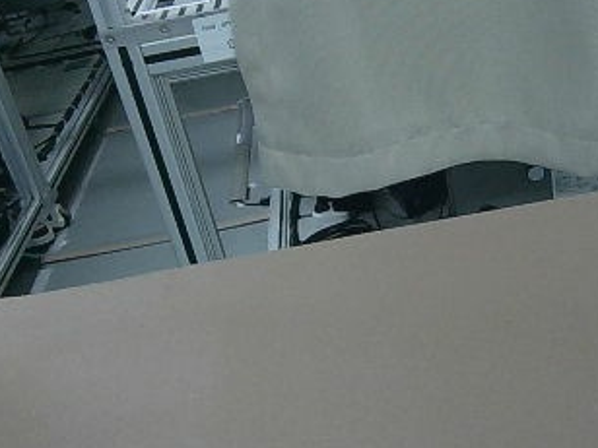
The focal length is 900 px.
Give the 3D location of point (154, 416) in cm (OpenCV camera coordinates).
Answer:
(-6.3, 8.5, 40.7)

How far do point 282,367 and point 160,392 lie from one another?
0.057m

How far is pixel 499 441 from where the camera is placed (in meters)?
0.338

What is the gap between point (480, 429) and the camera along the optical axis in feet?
1.133

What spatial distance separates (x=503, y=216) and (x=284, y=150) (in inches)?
23.38

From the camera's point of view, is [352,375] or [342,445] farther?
[352,375]

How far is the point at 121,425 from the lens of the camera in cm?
40.6

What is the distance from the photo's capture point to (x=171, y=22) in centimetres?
100.3

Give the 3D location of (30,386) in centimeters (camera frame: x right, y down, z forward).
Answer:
(-12.8, 7.8, 44.7)

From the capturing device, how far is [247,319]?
17.68 inches

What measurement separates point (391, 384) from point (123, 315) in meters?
0.163

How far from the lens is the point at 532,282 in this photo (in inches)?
16.28

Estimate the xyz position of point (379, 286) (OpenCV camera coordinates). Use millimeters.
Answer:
(40, 31, 443)

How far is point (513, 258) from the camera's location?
0.432 meters

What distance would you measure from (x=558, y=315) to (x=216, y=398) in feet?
0.510

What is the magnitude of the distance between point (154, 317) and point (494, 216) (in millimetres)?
184

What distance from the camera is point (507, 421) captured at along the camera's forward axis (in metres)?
0.345

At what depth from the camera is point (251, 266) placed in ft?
1.601

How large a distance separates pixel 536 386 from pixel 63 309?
26.2 cm
